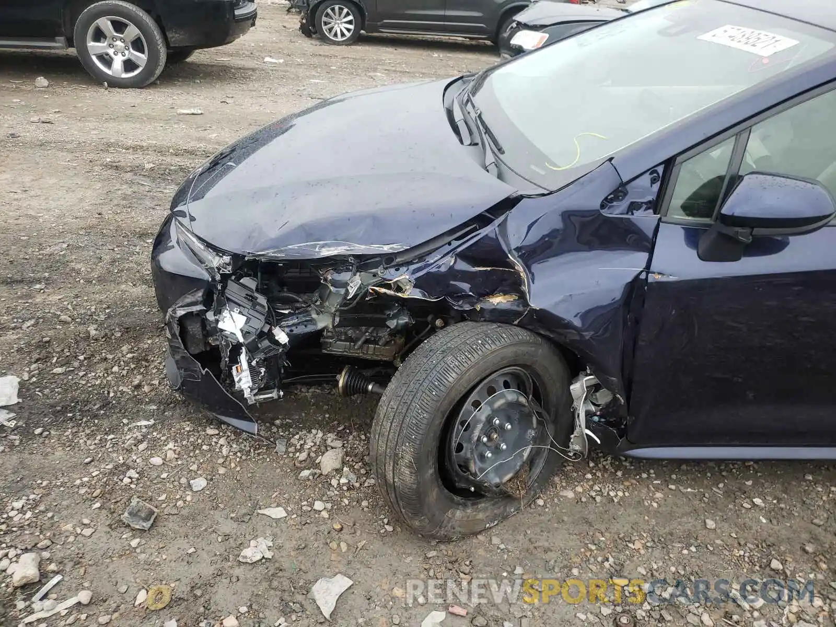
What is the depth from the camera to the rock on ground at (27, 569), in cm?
202.0
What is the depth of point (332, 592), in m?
2.059
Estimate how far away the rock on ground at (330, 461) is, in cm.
255.5
